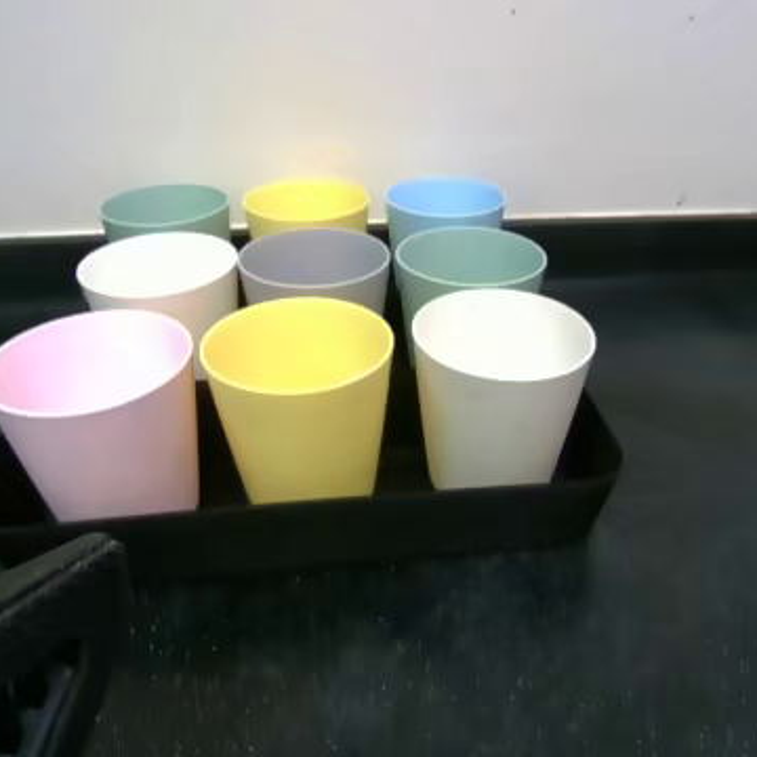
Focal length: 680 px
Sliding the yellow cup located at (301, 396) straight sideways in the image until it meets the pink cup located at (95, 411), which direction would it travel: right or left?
left

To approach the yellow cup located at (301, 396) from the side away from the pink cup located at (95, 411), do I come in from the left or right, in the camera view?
right

